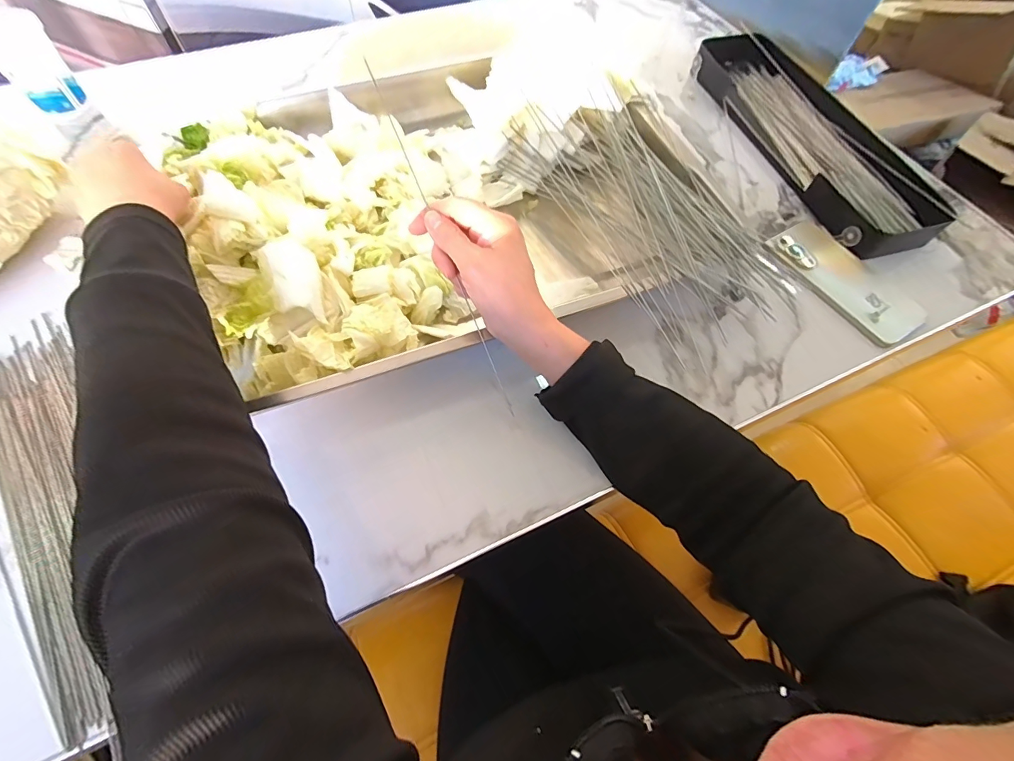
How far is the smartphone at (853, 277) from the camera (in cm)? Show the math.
Opposite edges: (779, 233), (910, 335)
Actual size across the line of sight ≈ 17.5 cm
Size in pixels = √((910 - 779)² + (335 - 233)²) = 166 px
Focal length ≈ 430 px
Distance from the camera = focal length × actual size / size in pixels = 430 × 17.5 / 166 = 45.3 cm
